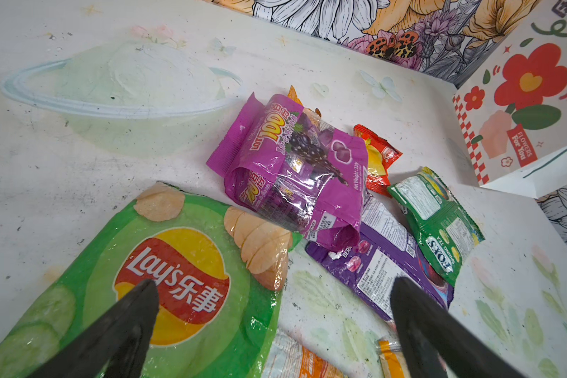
Treated as a south-up map, would the purple pouch at [367, 266] lie to the north of the magenta pouch at [291, 166]?
Answer: yes
If someone at the camera is told to take the rightmost of the two, which do they pick, the magenta pouch at [291, 166] or the red packet at [384, 153]?
Answer: the red packet
Were the wrist camera rolled upside down about its lens axis, would the red packet at [384, 153] show up to the right or left of the magenta pouch at [291, 166]?
Answer: left
Sliding a ruler held flat across the picture from its top edge downward, which of the purple pouch at [367, 266] or the red packet at [384, 153] does the ruler reach first?
Answer: the red packet
To slide the green chip bag at [446, 231] toward the centre of the photo, which side of it should you push on, left or right?
Answer: right
